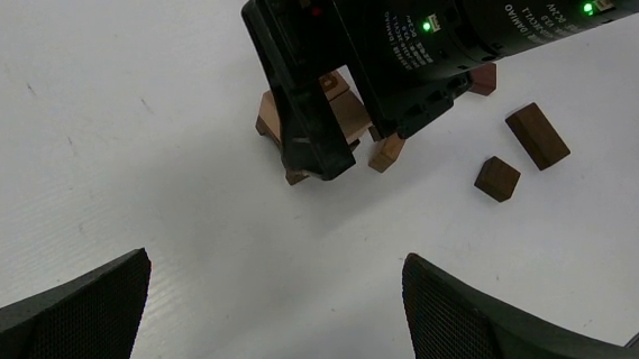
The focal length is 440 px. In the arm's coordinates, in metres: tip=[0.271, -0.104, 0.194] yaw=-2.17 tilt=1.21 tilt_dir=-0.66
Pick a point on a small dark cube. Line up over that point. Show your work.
Small dark cube: at (498, 178)
Going straight down, the gripper lands at: (238, 309)
Gap right in the image ≈ 0.220 m
Gap up in the image ≈ 0.118 m
Image right, in the arm's axes = (cos(yaw), sin(yaw)) = (cos(-2.17), sin(-2.17)) = (-0.564, -0.826)
Image up, in the arm's axes = (-sin(yaw), cos(yaw)) = (0.826, -0.564)
Move = gap right * image right + gap up * image up = 0.220 * (-0.564, -0.826) + 0.118 * (0.826, -0.564) = (-0.027, -0.248) m
New position = tip + move = (0.271, -0.104) + (-0.027, -0.248) = (0.244, -0.352) m
Length of the move = sqrt((-0.027)^2 + (-0.248)^2) = 0.249 m
Lined up to begin with (within 0.02 m)? 0.249 >= 0.02, so no
